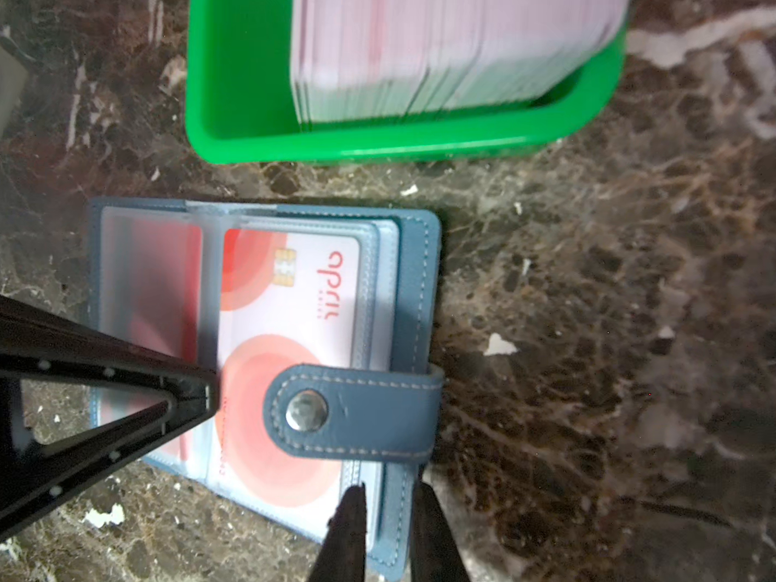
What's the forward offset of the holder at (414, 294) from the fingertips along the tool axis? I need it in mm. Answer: 30 mm
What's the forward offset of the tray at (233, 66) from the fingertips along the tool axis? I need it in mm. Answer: 49 mm
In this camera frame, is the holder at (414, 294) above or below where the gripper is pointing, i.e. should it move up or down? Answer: Up
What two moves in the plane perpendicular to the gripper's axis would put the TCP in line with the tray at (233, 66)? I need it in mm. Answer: Left 41 mm and up 94 mm
